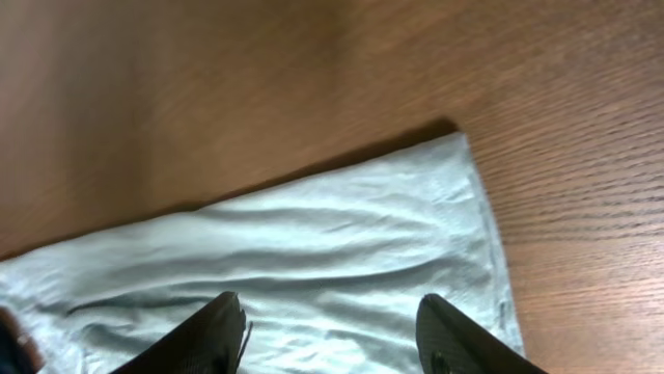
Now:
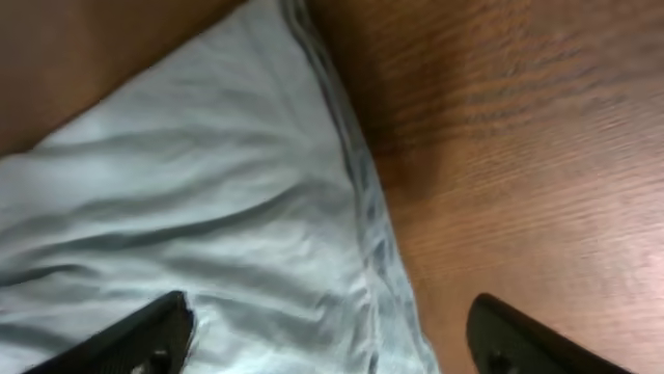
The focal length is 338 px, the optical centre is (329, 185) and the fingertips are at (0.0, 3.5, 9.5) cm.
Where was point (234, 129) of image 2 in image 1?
[392, 217]
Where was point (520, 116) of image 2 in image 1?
[618, 231]
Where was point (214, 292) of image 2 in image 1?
[360, 330]
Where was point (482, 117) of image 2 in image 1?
[589, 229]
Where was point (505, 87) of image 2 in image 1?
[610, 212]
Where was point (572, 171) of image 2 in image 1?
[659, 269]
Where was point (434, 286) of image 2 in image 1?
[539, 336]
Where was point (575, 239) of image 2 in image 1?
[658, 313]
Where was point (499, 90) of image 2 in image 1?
[605, 213]
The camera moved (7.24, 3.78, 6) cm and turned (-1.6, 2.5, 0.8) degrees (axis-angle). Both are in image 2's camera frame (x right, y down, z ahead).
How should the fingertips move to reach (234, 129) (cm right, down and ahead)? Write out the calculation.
In image 1: (392, 217)
Lens distortion: small
Corrected for the turn = (392, 217) rotated by (1.6, -2.5, -0.8) degrees = (377, 207)
Disparity in x = 377 - 234 = 143 px
Pixels from centre = 377 - 329 = 48 px
Depth = (focal length * move right - pixels from centre * move ahead) / disparity = (338 * 7.24 - 48 * 6) / 143 = (2447.12 - 288) / 143 = 2159.12 / 143 = 15.1 cm
Right of the camera = (x - centre x) * depth / focal length = (234 - 329) * 15.1 / 338 = -4.2 cm
Down from the camera = (y - centre y) * depth / focal length = (129 - 185) * 15.1 / 338 = -2.5 cm
Offset = (right, down, depth) - fingertips = (-4.2, -2.5, 15.1) - (0.0, 3.5, 9.5) = (-4.2, -6.0, 5.6) cm
Would the fingertips close on that exact spot? no
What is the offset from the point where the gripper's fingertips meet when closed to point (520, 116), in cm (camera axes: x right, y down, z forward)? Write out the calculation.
In image 1: (618, 231)
Lens distortion: small
Corrected for the turn = (618, 231) rotated by (1.6, -2.5, -0.8) degrees = (593, 216)
Disparity in y = 216 - 116 = 100 px
Pixels from centre = 216 - 185 = 31 px
Depth = (focal length * move down - pixels from centre * move ahead) / disparity = (338 * 3.78 - 31 * 6) / 100 = (1277.64 - 186) / 100 = 1091.64 / 100 = 10.9 cm
Right of the camera = (x - centre x) * depth / focal length = (520 - 329) * 10.9 / 338 = 6.2 cm
Down from the camera = (y - centre y) * depth / focal length = (116 - 185) * 10.9 / 338 = -2.2 cm
Offset = (right, down, depth) - fingertips = (6.2, -2.2, 10.9) - (0.0, 3.5, 9.5) = (6.2, -5.7, 1.4) cm
Would the fingertips close on that exact spot? no
